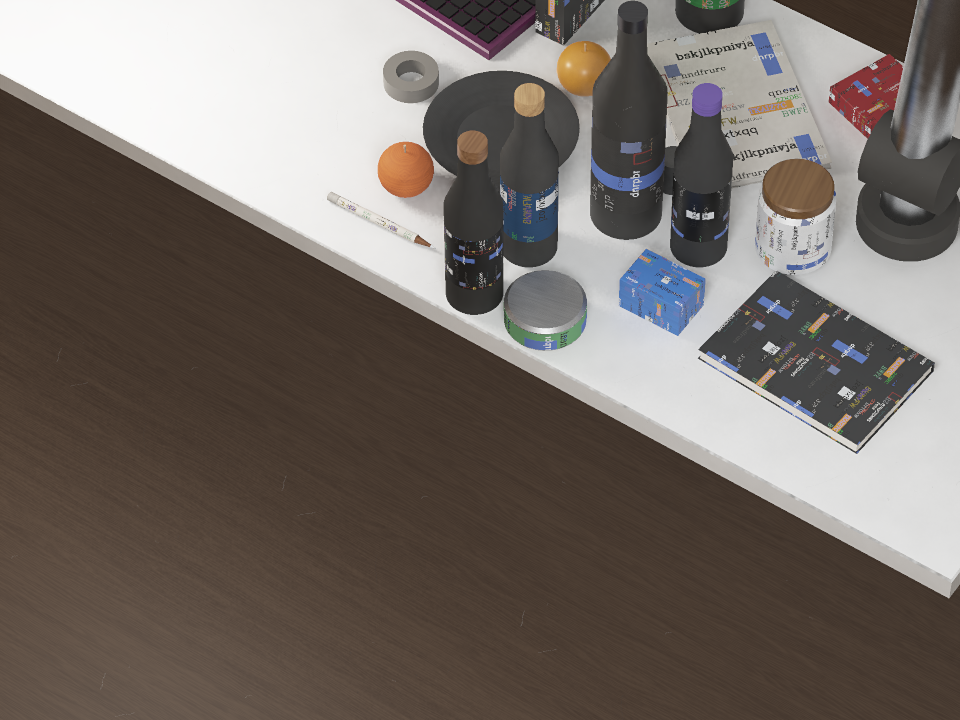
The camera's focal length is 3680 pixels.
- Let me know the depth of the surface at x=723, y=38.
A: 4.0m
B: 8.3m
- A
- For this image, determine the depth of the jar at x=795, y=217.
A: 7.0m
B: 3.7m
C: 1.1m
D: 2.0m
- B
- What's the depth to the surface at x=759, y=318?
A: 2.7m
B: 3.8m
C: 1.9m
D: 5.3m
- B
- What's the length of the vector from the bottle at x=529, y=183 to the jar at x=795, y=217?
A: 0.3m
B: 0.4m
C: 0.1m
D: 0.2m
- A
